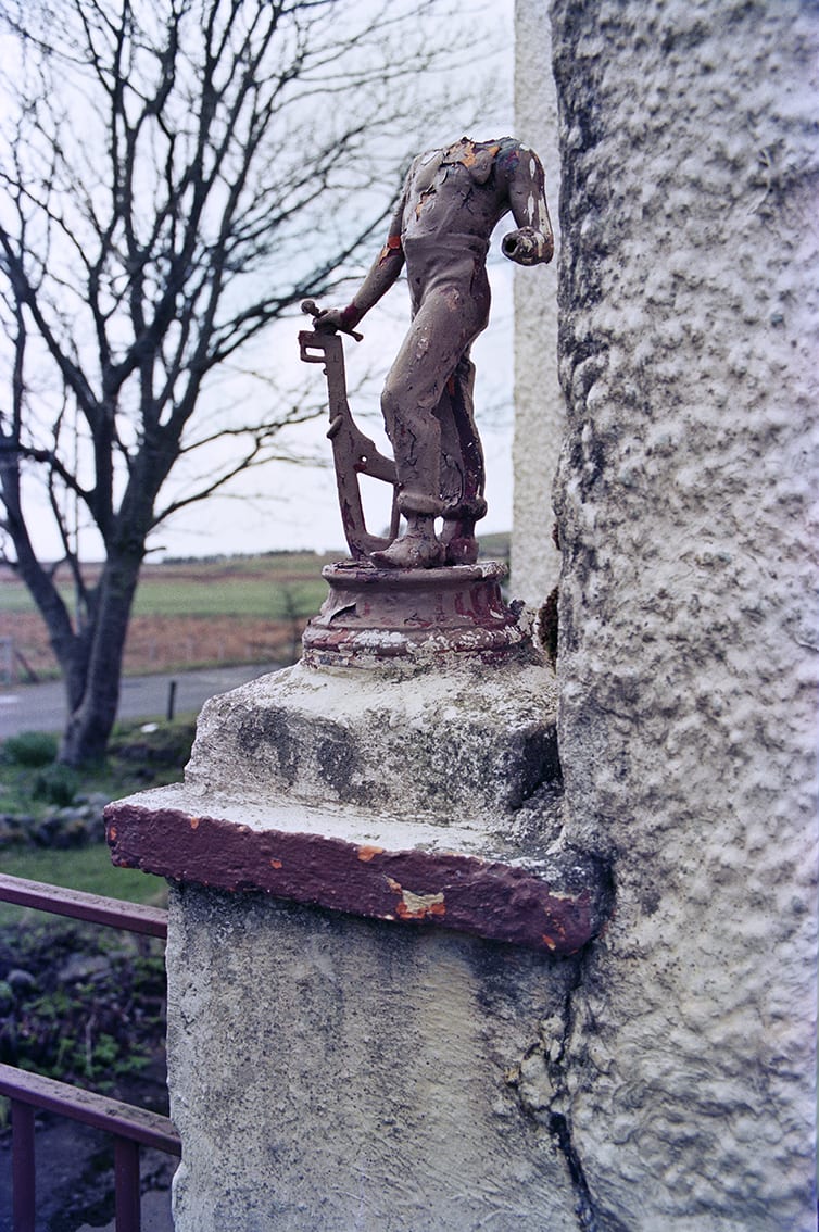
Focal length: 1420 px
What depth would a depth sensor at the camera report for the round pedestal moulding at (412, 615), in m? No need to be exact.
1.4 m
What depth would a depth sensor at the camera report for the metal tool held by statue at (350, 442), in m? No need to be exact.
1.5 m
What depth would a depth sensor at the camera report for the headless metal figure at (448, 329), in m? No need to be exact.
1.4 m
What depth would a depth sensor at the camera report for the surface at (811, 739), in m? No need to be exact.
1.1 m
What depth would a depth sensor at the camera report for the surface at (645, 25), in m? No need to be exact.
1.2 m
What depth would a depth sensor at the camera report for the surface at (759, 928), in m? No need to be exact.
1.2 m
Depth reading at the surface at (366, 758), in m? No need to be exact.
1.3 m
